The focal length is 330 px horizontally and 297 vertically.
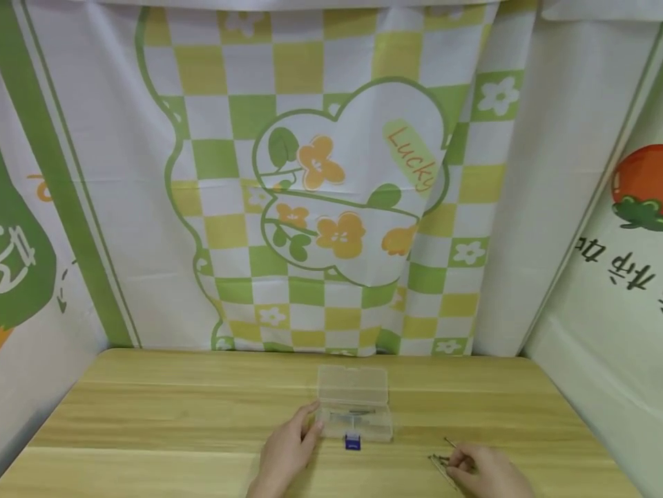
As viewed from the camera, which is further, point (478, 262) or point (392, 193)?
point (478, 262)

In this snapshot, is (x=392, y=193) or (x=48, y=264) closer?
(x=392, y=193)

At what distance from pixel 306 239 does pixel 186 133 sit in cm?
27.5

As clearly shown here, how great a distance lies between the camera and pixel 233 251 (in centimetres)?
62.0

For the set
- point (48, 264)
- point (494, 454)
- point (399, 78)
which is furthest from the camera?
point (48, 264)

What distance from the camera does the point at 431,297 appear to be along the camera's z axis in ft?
2.287

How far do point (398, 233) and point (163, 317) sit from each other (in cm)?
55.0

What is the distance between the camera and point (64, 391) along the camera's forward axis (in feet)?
2.072

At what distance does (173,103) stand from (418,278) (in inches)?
21.80

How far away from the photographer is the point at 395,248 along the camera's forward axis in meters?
0.590

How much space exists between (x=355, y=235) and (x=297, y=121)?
0.221m

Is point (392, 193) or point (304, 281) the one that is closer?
point (392, 193)

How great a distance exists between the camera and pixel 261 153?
539mm

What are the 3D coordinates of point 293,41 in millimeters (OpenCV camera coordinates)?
(-53, -315, 454)

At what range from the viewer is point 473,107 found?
50.4 cm

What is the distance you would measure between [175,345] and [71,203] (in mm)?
405

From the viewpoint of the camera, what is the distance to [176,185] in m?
0.540

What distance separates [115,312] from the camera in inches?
27.99

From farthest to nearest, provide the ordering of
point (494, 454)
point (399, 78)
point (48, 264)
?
point (48, 264), point (494, 454), point (399, 78)

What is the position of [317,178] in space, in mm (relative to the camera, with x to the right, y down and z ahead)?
(-22, -126, 534)

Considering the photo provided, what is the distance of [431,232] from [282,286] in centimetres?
30.7

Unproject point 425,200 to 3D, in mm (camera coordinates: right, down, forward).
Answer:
(151, -86, 550)

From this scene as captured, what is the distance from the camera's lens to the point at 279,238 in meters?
0.616
